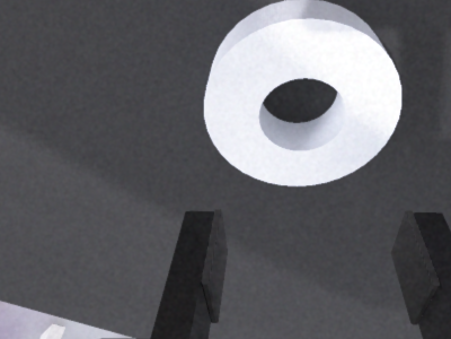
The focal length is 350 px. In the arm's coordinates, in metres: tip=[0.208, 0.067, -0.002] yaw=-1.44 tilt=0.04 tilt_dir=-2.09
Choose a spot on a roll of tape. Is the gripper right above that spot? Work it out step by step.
Roll of tape: pixel (295, 53)
Going straight down, the gripper lands at: (297, 116)
Offset right in the picture ≈ -0.004 m
Offset up in the picture ≈ 0.038 m
Picture right, in the arm's axes = (cos(yaw), sin(yaw)) = (cos(-1.44), sin(-1.44)) = (0.130, -0.991)
Picture up, in the arm's axes = (-sin(yaw), cos(yaw)) = (0.991, 0.130)
Move = offset right × picture right + offset up × picture up = -0.004 × (0.130, -0.991) + 0.038 × (0.991, 0.130) = (0.037, 0.009) m
Goal = tip + move = (0.208, 0.067) + (0.037, 0.009) = (0.245, 0.076) m
Distance to move = √(0.037² + 0.009²) = 0.038 m
Lined up (within 0.02 m)? 0.038 ≥ 0.02, so no
